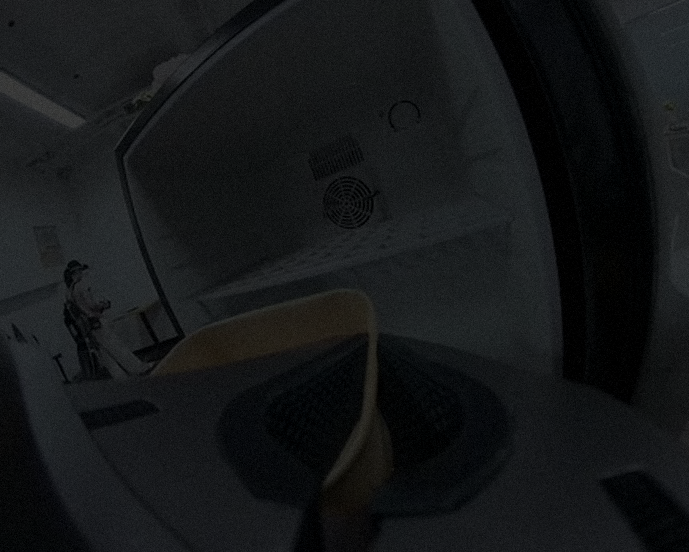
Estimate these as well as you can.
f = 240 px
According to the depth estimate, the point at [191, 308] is 29.7 cm from the camera.
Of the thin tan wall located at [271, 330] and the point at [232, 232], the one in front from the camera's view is the thin tan wall located at [271, 330].
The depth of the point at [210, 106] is 19.3 cm.
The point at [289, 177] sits 38.1 cm from the camera.
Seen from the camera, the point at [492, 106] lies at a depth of 9.7 cm.
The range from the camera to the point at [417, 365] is 9.0 cm.
